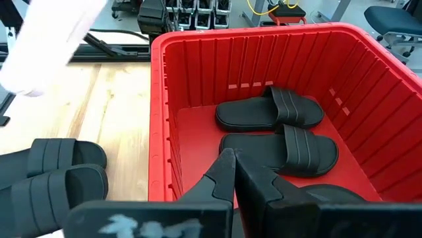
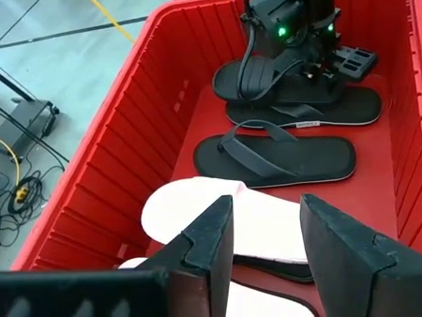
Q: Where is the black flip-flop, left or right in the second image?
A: Right
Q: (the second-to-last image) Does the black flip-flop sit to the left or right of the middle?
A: Left
